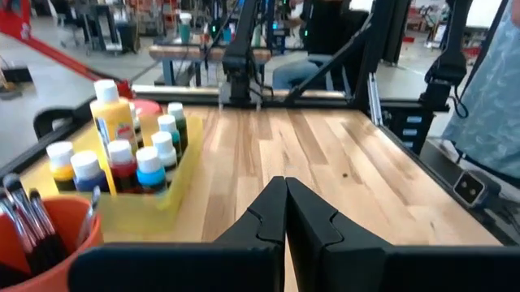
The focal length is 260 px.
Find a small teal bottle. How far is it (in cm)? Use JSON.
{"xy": [150, 169], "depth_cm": 32.5}
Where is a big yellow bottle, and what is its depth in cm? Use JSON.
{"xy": [109, 106], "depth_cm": 35.3}
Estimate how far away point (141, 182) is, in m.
0.329
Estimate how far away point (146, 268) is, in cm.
3.5
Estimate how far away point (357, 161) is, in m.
0.535
